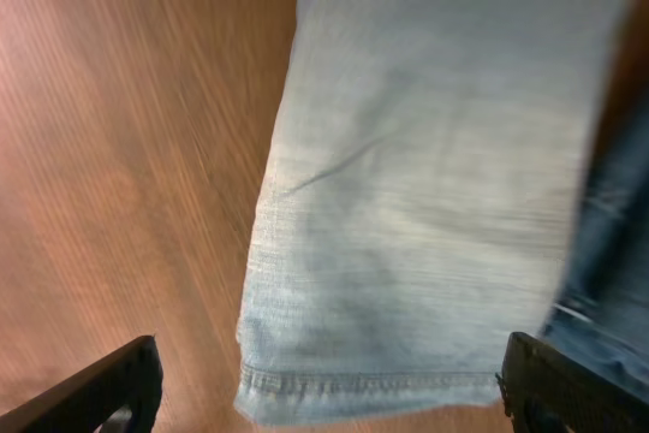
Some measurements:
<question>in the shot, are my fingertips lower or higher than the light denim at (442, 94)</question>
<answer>In the shot, the fingertips appear lower than the light denim at (442, 94).</answer>
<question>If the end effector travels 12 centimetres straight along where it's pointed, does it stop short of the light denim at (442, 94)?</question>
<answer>Nope</answer>
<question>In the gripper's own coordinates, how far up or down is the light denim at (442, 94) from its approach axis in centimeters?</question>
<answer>Target offset 4.7 centimetres up.</answer>
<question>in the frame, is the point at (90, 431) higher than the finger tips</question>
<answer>Nope.</answer>
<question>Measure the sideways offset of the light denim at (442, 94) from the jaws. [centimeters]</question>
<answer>Approximately 4.5 centimetres right.</answer>
